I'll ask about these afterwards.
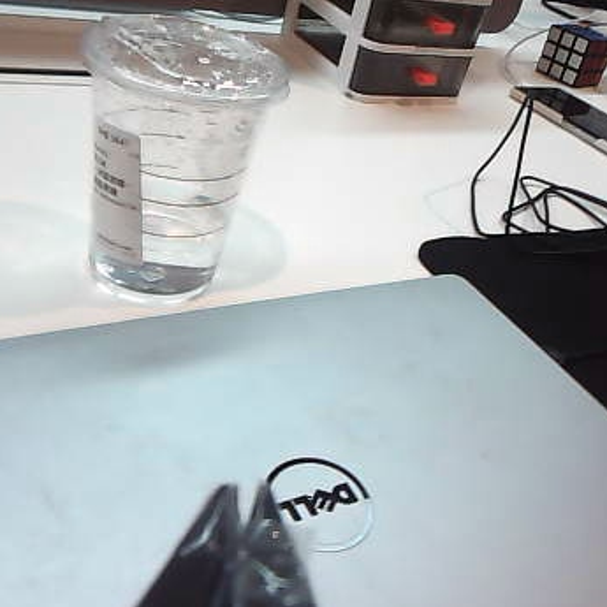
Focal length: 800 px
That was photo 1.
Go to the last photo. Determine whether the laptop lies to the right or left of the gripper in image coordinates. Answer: left
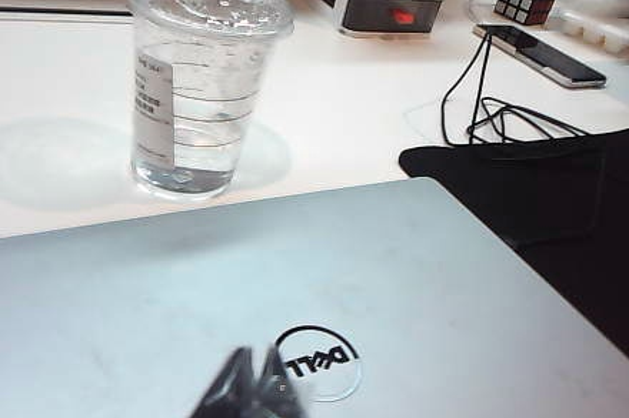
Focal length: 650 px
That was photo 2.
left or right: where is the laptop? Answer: left
